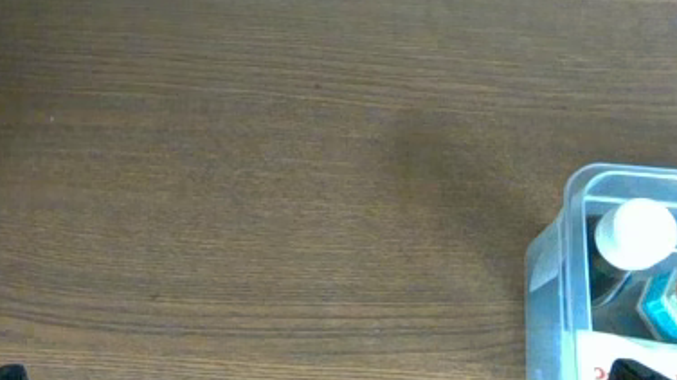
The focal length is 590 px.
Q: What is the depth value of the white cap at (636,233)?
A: 265 millimeters
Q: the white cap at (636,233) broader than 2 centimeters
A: yes
